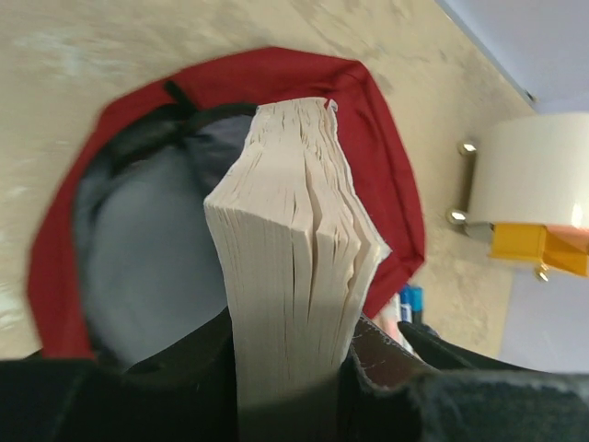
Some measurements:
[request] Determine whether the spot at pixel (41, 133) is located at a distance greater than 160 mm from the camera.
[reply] yes
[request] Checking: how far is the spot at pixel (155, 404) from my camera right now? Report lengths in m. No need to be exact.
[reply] I'd say 0.05 m.
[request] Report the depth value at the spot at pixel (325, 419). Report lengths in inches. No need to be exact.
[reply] 4 in, roughly.
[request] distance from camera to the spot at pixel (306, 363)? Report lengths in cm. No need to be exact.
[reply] Close to 9 cm.
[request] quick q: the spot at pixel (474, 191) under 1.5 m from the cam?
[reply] yes
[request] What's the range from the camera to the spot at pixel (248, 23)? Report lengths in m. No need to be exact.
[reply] I'd say 0.44 m.
